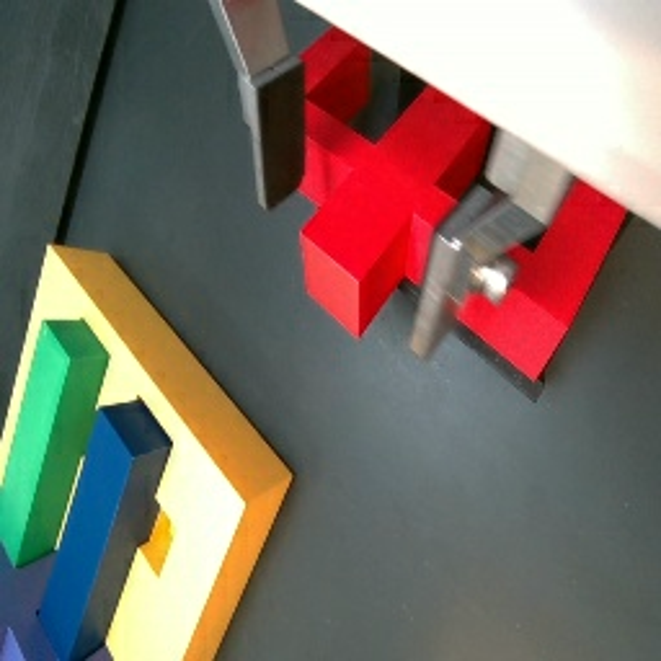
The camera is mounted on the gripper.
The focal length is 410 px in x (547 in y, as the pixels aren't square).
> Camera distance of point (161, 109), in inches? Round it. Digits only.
13
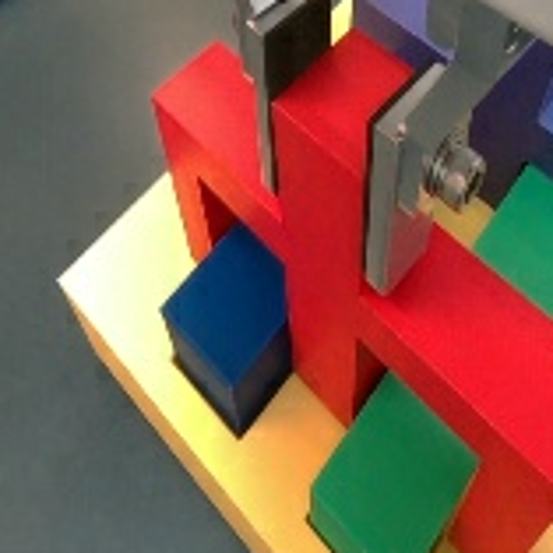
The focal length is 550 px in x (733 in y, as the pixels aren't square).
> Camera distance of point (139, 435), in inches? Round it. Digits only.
11
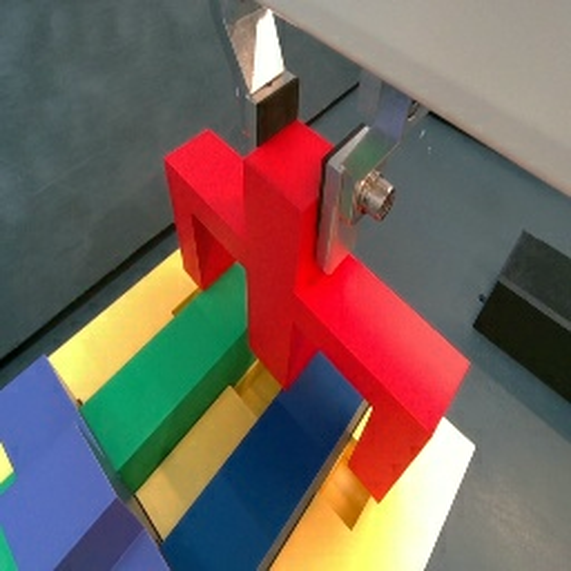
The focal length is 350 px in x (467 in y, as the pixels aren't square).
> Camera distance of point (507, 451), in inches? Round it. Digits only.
10
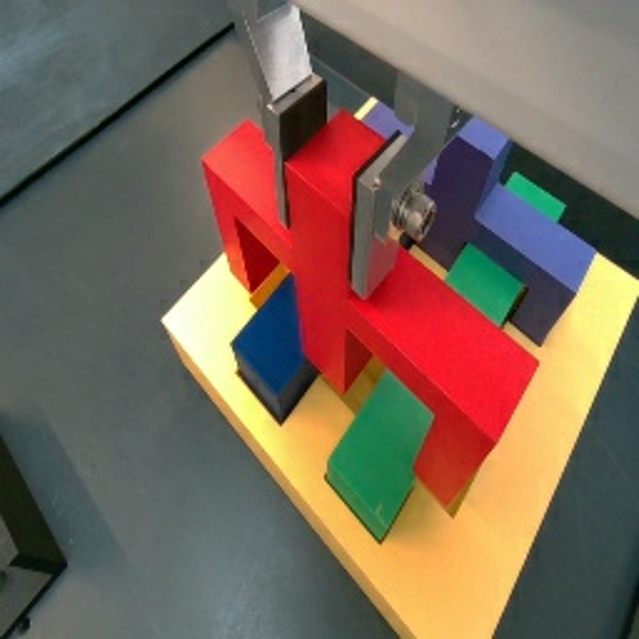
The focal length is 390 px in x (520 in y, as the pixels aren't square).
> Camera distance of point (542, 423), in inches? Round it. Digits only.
9
